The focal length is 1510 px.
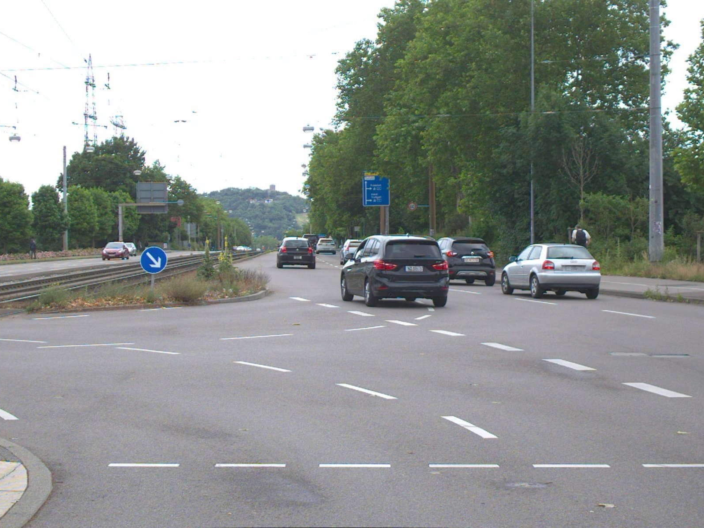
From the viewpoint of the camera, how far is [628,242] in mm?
56857

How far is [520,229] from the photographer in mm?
69581

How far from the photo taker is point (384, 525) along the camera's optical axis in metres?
8.38

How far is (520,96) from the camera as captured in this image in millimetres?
66766

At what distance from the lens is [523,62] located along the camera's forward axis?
6596 centimetres

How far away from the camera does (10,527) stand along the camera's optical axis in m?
8.12

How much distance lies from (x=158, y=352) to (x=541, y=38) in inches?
1978

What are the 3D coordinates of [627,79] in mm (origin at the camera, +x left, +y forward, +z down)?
(-12376, 67893, -8205)

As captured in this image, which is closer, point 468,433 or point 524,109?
point 468,433

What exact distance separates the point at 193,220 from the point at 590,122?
3271 cm

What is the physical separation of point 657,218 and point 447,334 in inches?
1353

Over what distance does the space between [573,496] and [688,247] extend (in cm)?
4771

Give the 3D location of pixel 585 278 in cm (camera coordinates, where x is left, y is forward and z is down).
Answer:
(-587, 3803, 37)

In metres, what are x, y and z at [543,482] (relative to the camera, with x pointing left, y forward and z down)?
(-1.25, 9.89, 1.42)

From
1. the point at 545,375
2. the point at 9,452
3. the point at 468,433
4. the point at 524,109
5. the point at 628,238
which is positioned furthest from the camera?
the point at 524,109

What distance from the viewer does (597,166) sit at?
63.1m

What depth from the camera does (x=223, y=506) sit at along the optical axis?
29.2ft

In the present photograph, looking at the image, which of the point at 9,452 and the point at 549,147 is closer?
the point at 9,452

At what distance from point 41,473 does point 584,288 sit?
29411 millimetres

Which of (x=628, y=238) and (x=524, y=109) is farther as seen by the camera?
(x=524, y=109)

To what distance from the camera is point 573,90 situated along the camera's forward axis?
69.8 metres

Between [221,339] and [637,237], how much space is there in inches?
1447

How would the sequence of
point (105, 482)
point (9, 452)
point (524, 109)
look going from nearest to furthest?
point (105, 482)
point (9, 452)
point (524, 109)
